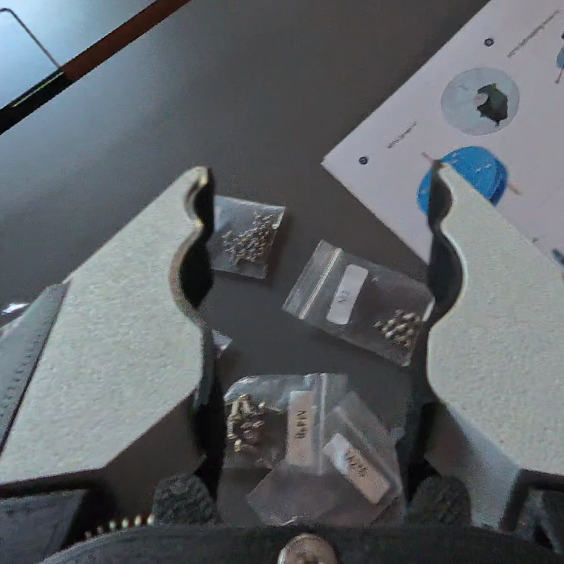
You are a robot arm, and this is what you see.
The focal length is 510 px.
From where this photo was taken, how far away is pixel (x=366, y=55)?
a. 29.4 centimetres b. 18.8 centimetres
a
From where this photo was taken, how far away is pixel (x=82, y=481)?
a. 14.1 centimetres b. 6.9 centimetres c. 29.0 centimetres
b
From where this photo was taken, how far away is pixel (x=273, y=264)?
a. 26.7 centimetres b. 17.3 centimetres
a
